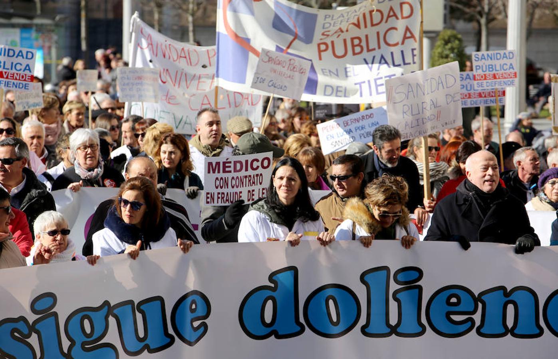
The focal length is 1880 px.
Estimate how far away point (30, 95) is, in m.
19.62
